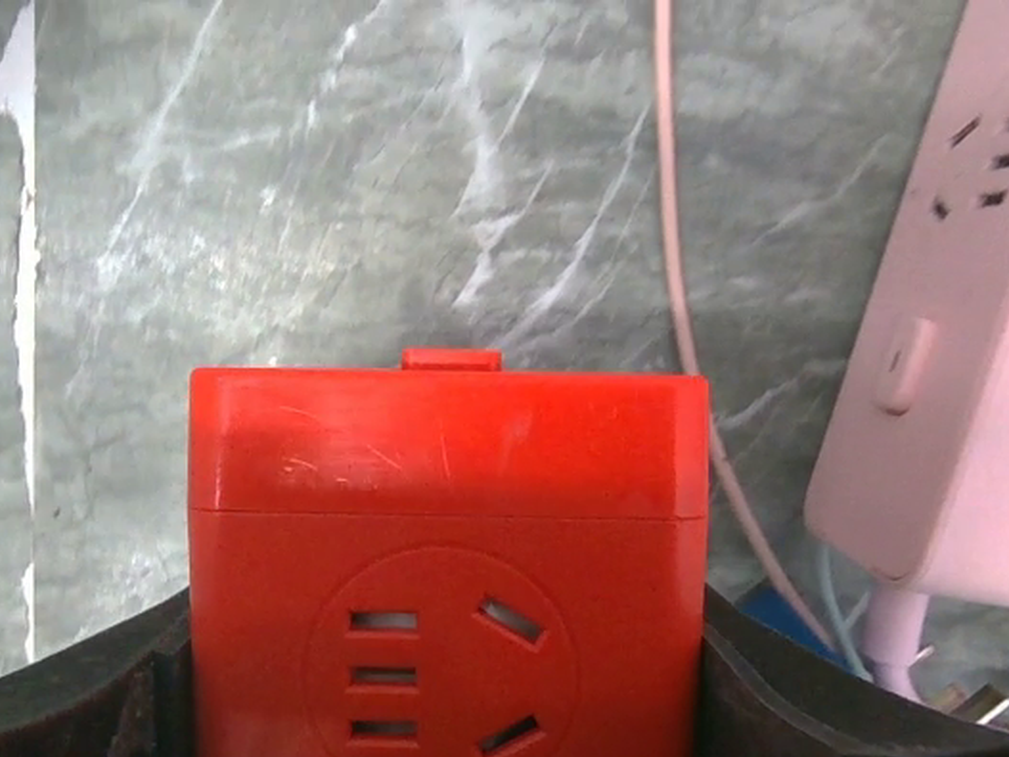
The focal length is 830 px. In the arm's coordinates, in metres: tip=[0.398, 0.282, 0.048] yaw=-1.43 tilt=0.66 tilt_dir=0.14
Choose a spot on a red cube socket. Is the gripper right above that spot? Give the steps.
Red cube socket: at (447, 506)
Spot straight below the gripper: (461, 560)
Error right in the image ≈ 0.002 m
Error up in the image ≈ 0.025 m
Image right, in the arm's axes = (cos(yaw), sin(yaw)) = (cos(-1.43), sin(-1.43)) = (0.140, -0.990)
Image up, in the arm's axes = (-sin(yaw), cos(yaw)) = (0.990, 0.140)
Move = error right * image right + error up * image up = 0.002 * (0.140, -0.990) + 0.025 * (0.990, 0.140) = (0.025, 0.002) m
Goal = tip + move = (0.398, 0.282) + (0.025, 0.002) = (0.423, 0.284) m
Length of the move = sqrt(0.025^2 + 0.002^2) = 0.025 m
Lined up (within 0.02 m)? 0.025 >= 0.02, so no
